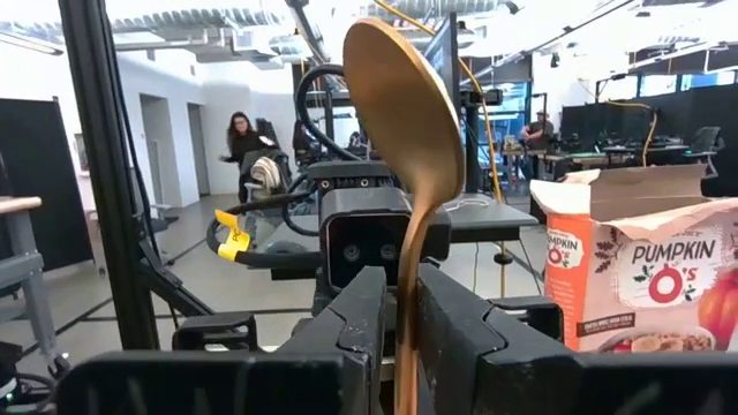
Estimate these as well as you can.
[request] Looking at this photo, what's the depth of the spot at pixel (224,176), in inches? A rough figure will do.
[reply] The spot at pixel (224,176) sits about 224 in away.
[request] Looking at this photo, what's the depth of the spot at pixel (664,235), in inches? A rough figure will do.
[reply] The spot at pixel (664,235) sits about 13 in away.
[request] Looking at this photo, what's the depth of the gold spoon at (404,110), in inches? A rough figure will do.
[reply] The gold spoon at (404,110) sits about 4 in away.
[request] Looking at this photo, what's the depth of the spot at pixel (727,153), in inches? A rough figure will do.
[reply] The spot at pixel (727,153) sits about 164 in away.
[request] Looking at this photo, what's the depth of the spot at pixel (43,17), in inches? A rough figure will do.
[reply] The spot at pixel (43,17) sits about 158 in away.
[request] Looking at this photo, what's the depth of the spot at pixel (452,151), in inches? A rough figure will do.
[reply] The spot at pixel (452,151) sits about 4 in away.
